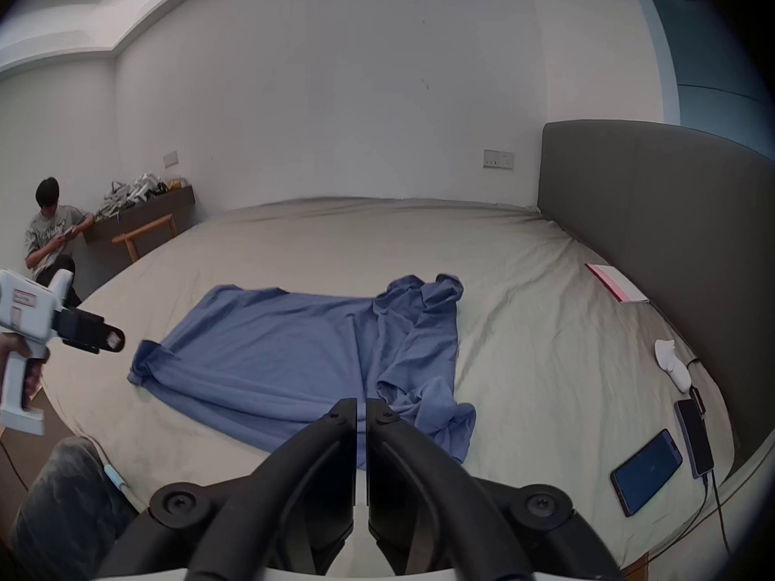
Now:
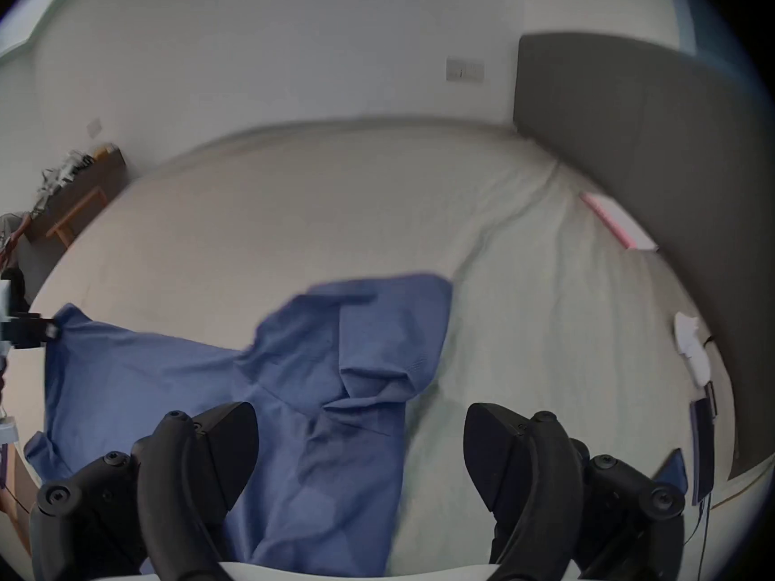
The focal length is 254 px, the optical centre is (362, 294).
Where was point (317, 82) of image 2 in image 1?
[377, 164]
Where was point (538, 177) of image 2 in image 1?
[553, 252]
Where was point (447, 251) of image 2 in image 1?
[481, 303]
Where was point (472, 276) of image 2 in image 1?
[499, 318]
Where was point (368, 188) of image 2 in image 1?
[428, 260]
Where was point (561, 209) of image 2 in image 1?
[568, 275]
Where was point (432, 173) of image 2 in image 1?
[473, 251]
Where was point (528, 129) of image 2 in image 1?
[549, 213]
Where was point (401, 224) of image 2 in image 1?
hidden
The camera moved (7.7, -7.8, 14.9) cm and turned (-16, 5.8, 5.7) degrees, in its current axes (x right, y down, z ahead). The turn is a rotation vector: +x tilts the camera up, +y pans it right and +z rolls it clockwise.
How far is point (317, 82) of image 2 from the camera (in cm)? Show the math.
Same point in image 1: (377, 164)
Lens distortion: too large to triangulate
Estimated depth ≈ 85.7 cm
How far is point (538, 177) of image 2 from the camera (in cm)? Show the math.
Same point in image 1: (553, 252)
Lens distortion: too large to triangulate
Estimated depth ≈ 45.7 cm
